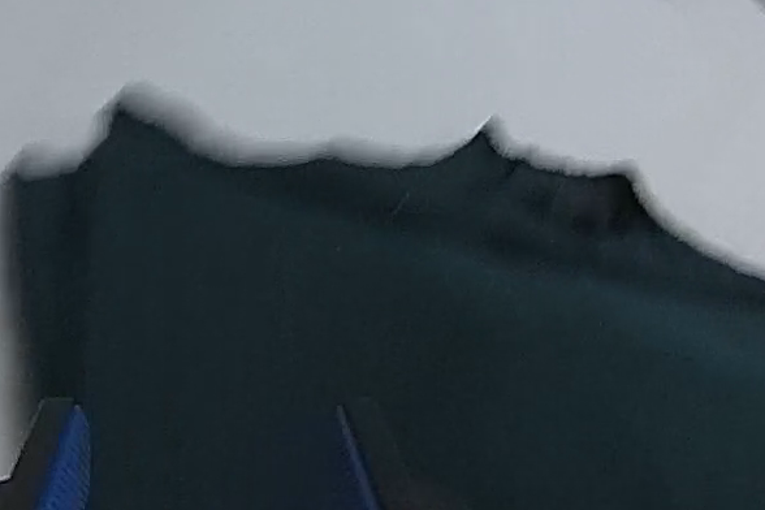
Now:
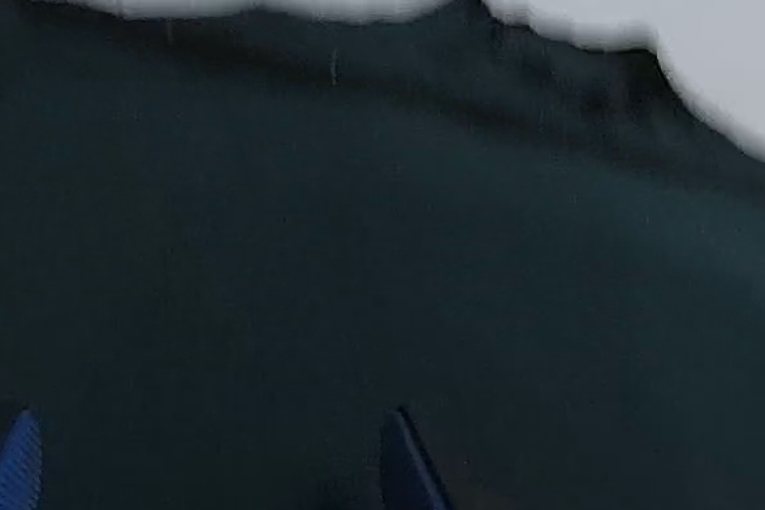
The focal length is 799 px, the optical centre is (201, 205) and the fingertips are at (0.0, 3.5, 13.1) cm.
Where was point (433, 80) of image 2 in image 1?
[461, 211]
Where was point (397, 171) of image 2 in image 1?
[446, 282]
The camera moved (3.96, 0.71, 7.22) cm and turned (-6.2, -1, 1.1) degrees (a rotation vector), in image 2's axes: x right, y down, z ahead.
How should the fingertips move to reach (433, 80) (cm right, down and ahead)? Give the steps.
Match in image 1: (461, 211)
Lens distortion: too large to triangulate
Depth by eye: about 23.7 cm
Right of the camera: about 7.2 cm
Down from the camera: about -3.9 cm
From the fingertips = (right, down, depth) - fingertips = (7.2, -3.9, 23.7) - (0.0, 3.5, 13.1) = (7.2, -7.4, 10.6) cm
Between the fingers? no
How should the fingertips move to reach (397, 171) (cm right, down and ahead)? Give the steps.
Match in image 1: (446, 282)
Lens distortion: too large to triangulate
Depth by eye: about 20.0 cm
Right of the camera = (x - centre x) * depth / focal length = (397 - 201) * 20.0 / 799 = 4.9 cm
Down from the camera = (y - centre y) * depth / focal length = (171 - 205) * 20.0 / 799 = -0.9 cm
From the fingertips = (right, down, depth) - fingertips = (4.9, -0.9, 20.0) - (0.0, 3.5, 13.1) = (4.9, -4.4, 6.9) cm
Between the fingers? no
